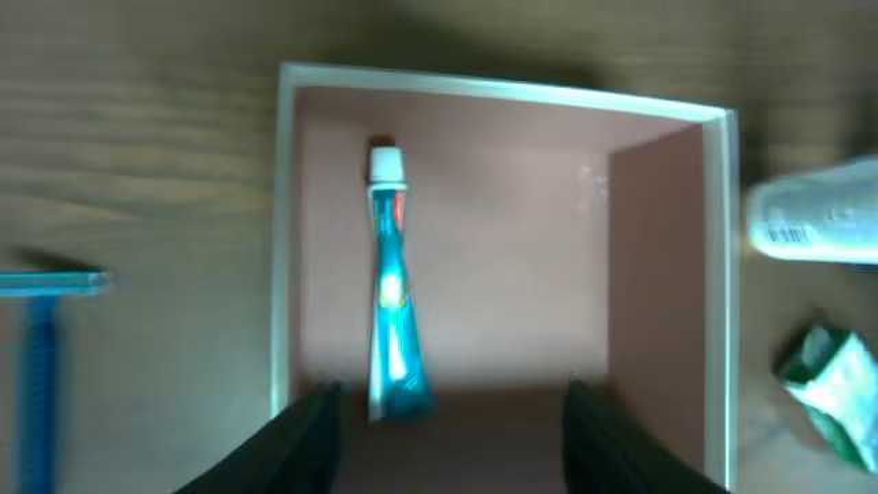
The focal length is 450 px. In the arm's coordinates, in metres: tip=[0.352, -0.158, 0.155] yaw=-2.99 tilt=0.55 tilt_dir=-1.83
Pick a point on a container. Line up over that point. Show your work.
Container: pixel (508, 89)
Going straight down, the gripper lands at: (369, 319)
Error right in the image ≈ 0.047 m
Error up in the image ≈ 0.102 m
Image right, in the arm's axes = (cos(yaw), sin(yaw)) = (cos(-2.99), sin(-2.99)) = (-0.989, -0.151)
Image up, in the arm's axes = (-sin(yaw), cos(yaw)) = (0.151, -0.989)
Move = error right × image right + error up × image up = 0.047 × (-0.989, -0.151) + 0.102 × (0.151, -0.989) = (-0.031, -0.108) m
Target = tip + move = (0.352, -0.158) + (-0.031, -0.108) = (0.321, -0.266) m
Distance to move = √((-0.031)² + (-0.108)²) = 0.112 m
Lined up before the move (within 0.02 m)? 0.112 ≥ 0.02, so no
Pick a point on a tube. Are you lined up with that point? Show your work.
Tube: pixel (388, 316)
Going straight down, the gripper lands at: (369, 319)
Error right in the image ≈ 0.010 m
Error up in the image ≈ 0.002 m
Image right, in the arm's axes = (cos(yaw), sin(yaw)) = (cos(-2.99), sin(-2.99)) = (-0.989, -0.151)
Image up, in the arm's axes = (-sin(yaw), cos(yaw)) = (0.151, -0.989)
Move = error right × image right + error up × image up = 0.010 × (-0.989, -0.151) + 0.002 × (0.151, -0.989) = (-0.010, -0.003) m
Target = tip + move = (0.352, -0.158) + (-0.010, -0.003) = (0.342, -0.161) m
Distance to move = √((-0.010)² + (-0.003)²) = 0.010 m
Lined up (within 0.02 m)? 0.010 < 0.02, so yes
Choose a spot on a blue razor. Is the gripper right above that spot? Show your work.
Blue razor: pixel (40, 342)
Going straight down, the gripper lands at: (369, 319)
Error right in the image ≈ -0.161 m
Error up in the image ≈ -0.010 m
Image right, in the arm's axes = (cos(yaw), sin(yaw)) = (cos(-2.99), sin(-2.99)) = (-0.989, -0.151)
Image up, in the arm's axes = (-sin(yaw), cos(yaw)) = (0.151, -0.989)
Move = error right × image right + error up × image up = -0.161 × (-0.989, -0.151) + (-0.010) × (0.151, -0.989) = (0.158, 0.034) m
Target = tip + move = (0.352, -0.158) + (0.158, 0.034) = (0.510, -0.124) m
Distance to move = √(0.158² + 0.034²) = 0.162 m
Lined up (within 0.02 m)? 0.162 ≥ 0.02, so no
